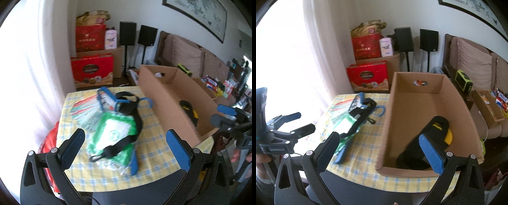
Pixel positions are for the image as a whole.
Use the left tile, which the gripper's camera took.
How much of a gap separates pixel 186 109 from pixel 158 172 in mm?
301

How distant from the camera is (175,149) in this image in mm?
80

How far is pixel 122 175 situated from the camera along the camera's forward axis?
19.9cm

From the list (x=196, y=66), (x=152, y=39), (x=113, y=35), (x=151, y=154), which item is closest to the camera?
(x=151, y=154)

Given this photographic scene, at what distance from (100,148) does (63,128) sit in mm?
151

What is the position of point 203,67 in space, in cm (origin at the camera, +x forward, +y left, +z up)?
(104.8, -118.4, 52.3)

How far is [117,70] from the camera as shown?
803 millimetres

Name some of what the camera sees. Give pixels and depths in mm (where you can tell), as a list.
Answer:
- brown cardboard box [167, 98]: 277 mm
- blue hanger [108, 92]
- yellow checked tablecloth [151, 149]: 257 mm
- black strap [138, 124]: 254 mm
- red bag [49, 145]: 310 mm

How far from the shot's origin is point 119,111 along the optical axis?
27.7 centimetres

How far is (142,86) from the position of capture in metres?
0.444

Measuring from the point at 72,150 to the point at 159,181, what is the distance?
0.253 metres

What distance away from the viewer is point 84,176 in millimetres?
183

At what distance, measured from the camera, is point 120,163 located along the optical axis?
8.19 inches

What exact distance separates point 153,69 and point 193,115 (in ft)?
0.952

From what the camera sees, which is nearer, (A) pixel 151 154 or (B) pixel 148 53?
(A) pixel 151 154

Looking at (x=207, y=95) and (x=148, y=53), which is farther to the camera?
(x=148, y=53)

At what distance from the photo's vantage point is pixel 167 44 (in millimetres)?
923

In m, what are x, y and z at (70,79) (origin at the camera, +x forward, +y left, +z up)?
(0.507, 0.325, 0.131)
